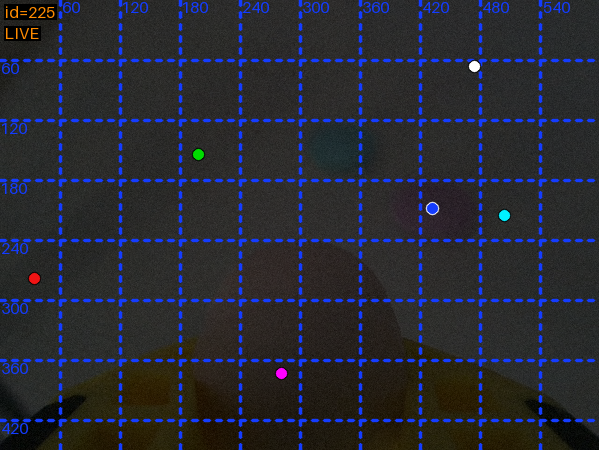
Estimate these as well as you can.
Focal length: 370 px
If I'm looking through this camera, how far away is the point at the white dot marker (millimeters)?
336 mm

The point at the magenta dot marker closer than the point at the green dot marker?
yes

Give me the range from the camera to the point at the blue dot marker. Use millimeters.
272 mm

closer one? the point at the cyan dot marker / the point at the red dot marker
the point at the cyan dot marker

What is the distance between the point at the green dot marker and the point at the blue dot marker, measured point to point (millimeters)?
251 mm

